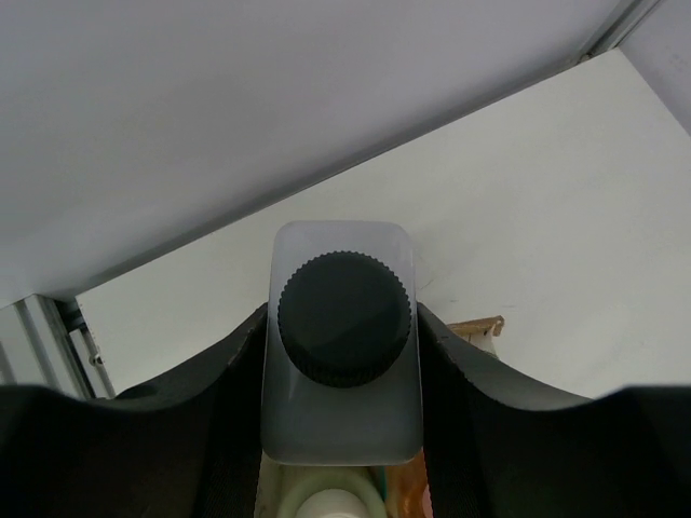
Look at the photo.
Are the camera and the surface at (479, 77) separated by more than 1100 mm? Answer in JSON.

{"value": false}

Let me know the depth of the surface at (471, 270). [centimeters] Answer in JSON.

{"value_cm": 44.2}

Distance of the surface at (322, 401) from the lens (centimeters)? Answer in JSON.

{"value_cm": 10.2}

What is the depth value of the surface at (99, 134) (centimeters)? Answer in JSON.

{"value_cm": 26.2}

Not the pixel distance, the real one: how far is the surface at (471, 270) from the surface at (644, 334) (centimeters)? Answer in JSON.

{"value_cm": 19.6}

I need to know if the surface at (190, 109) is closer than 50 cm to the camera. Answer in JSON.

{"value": true}

